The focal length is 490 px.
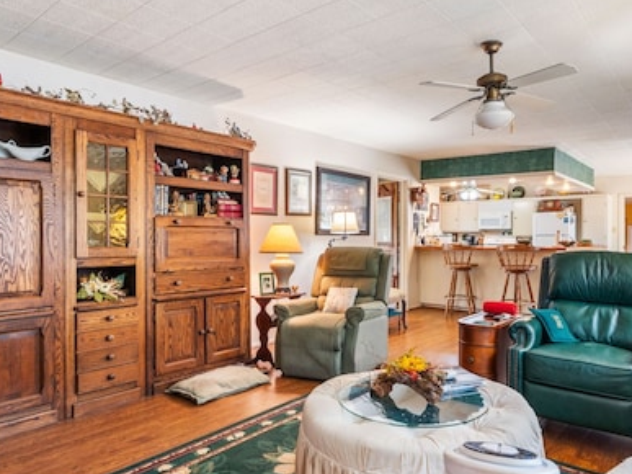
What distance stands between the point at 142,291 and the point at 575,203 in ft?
26.5

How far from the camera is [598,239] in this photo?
27.7ft

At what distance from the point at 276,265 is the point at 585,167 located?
19.0ft

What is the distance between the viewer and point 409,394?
7.20 feet

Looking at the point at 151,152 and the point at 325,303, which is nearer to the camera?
the point at 151,152

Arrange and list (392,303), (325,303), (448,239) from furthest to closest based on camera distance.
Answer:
1. (448,239)
2. (392,303)
3. (325,303)

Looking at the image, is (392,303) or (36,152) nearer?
(36,152)

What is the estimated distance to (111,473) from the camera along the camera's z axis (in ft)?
8.33

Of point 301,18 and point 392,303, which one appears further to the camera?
point 392,303

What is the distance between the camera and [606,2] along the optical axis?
2.47 m

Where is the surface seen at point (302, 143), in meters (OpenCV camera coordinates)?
(-0.13, -1.06, 5.52)

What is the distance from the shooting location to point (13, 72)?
3427 millimetres

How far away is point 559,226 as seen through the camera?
845 cm

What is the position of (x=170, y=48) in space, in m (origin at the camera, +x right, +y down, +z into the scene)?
(-0.94, -1.23, 3.28)

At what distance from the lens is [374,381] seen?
2210 millimetres

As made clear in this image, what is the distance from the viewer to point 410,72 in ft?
11.7

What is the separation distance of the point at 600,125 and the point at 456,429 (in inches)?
179

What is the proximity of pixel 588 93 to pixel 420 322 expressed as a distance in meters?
3.56

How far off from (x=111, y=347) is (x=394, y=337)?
317 cm

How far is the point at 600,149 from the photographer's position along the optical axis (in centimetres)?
644

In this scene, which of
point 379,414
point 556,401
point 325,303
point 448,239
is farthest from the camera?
point 448,239

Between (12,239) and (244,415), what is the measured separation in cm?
181

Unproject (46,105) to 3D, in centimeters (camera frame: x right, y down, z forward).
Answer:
(-170, -84, 324)
